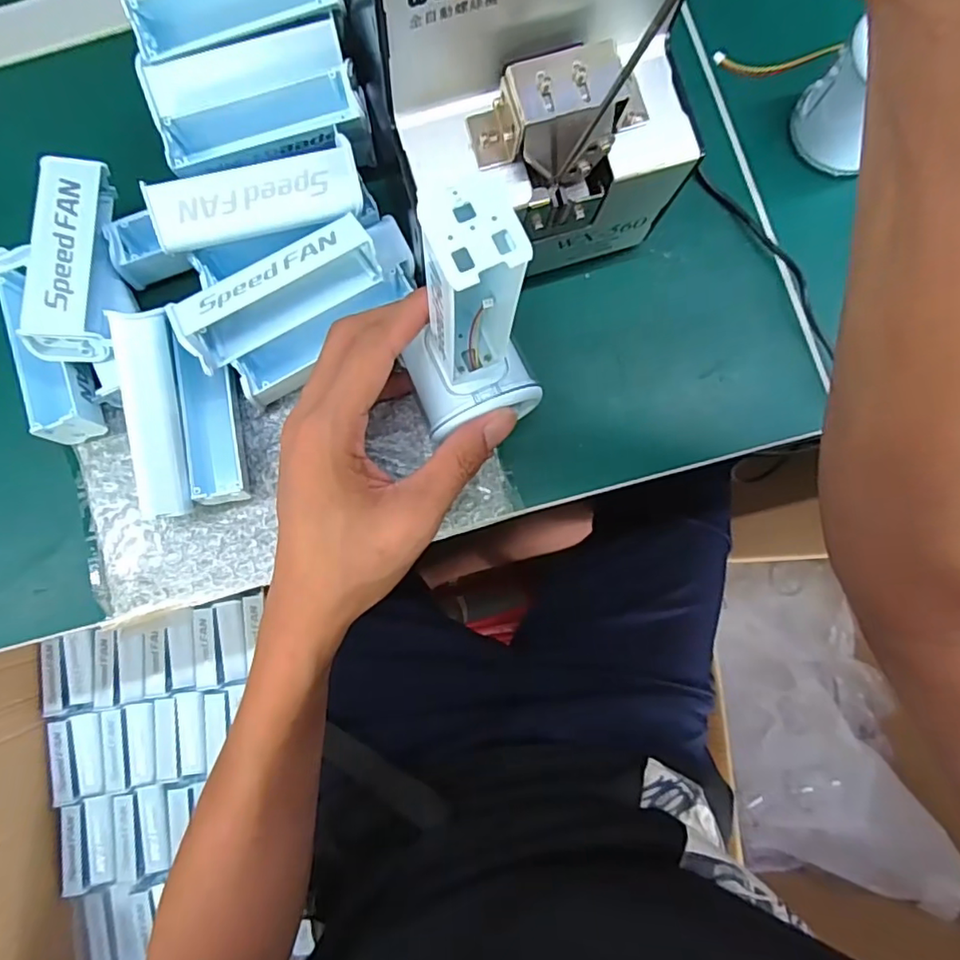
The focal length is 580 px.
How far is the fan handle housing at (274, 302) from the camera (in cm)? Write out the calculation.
Endpoints: (180, 343), (373, 243)
Physical span ~ 10.6 cm
Span in the image = sqrt((373 - 180)**2 + (343 - 243)**2) = 217 px
Distance = focal length * physical span / span in the image = 580 * 10.6 / 217 = 28.3 cm
